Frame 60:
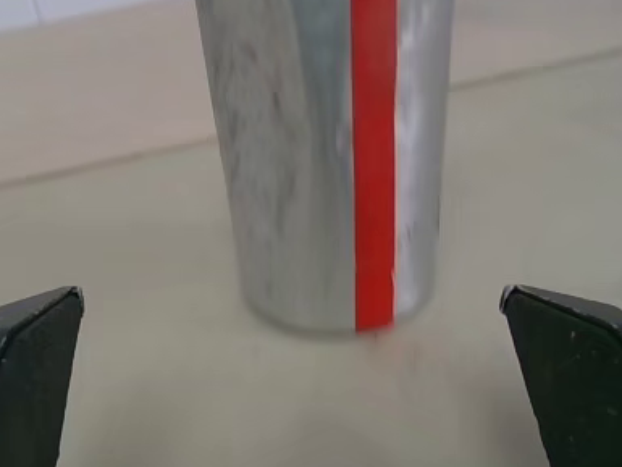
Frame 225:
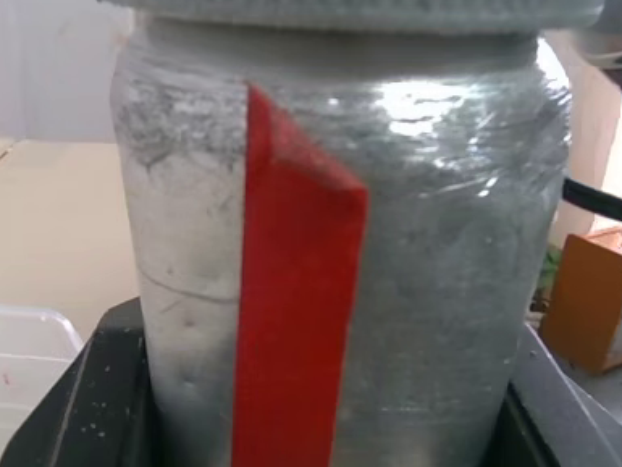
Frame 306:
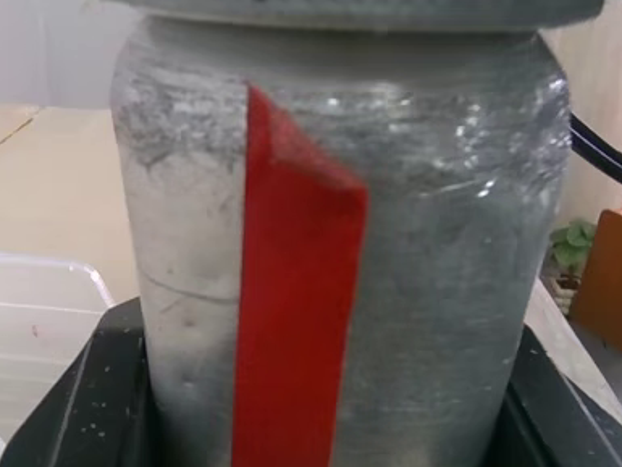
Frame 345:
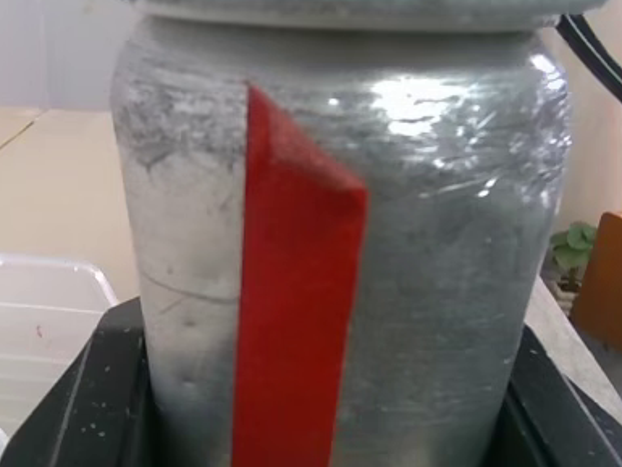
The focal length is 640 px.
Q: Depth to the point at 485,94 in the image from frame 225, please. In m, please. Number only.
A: 0.059
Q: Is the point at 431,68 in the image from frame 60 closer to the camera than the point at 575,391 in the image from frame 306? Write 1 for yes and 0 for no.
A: 0
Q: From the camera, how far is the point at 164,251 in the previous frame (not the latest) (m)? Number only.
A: 0.059
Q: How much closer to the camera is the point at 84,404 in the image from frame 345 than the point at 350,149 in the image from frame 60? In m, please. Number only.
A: 0.075
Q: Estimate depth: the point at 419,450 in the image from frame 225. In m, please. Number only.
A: 0.064
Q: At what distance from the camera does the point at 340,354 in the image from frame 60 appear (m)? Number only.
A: 0.153
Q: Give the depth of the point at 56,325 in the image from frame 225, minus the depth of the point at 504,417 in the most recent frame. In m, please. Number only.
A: 0.181
